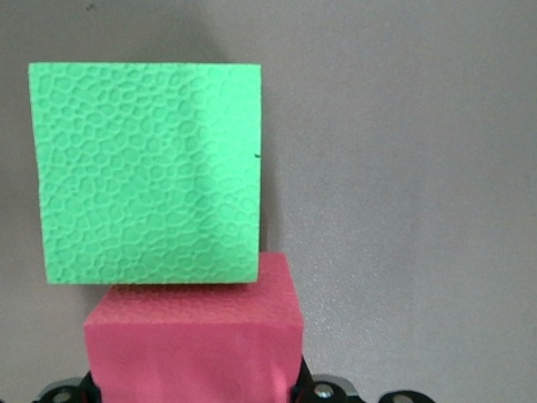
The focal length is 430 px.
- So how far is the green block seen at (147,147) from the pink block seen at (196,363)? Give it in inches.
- ~2.5 inches
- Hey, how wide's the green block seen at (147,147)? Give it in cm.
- ~6.0 centimeters
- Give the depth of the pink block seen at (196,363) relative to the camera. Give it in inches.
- ~4.8 inches
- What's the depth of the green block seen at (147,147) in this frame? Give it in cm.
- ~11.5 centimeters
